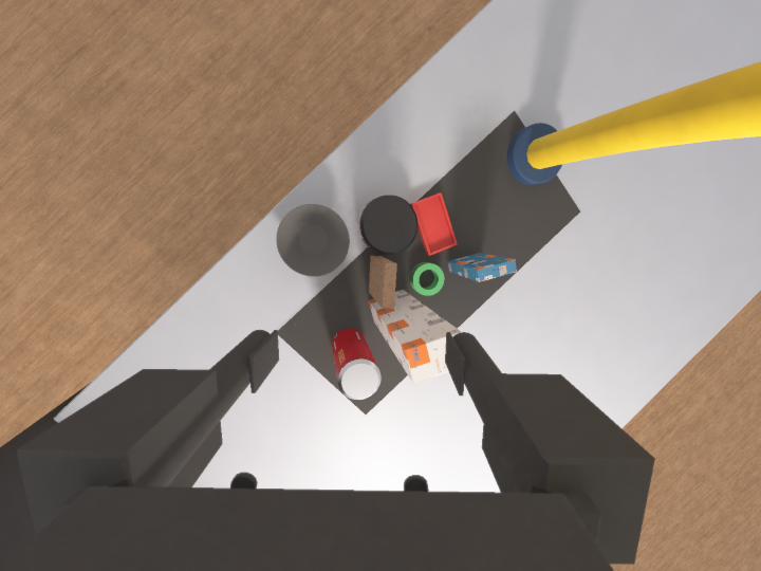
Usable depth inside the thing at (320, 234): 0.036 metres
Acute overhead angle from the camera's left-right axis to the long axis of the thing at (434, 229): 70 degrees
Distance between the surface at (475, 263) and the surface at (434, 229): 0.088 metres
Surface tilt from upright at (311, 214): 38 degrees
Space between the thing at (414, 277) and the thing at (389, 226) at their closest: 0.038 metres
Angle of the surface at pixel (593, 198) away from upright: 90 degrees
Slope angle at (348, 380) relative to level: 1 degree
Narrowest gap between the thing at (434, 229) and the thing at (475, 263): 0.022 metres
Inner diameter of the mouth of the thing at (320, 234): 0.096 metres
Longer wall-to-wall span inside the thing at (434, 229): 0.077 metres
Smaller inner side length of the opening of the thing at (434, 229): 0.042 metres
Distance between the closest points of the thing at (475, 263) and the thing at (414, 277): 0.016 metres
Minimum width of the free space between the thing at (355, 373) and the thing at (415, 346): 0.026 metres
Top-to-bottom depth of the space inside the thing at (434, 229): 0.008 metres
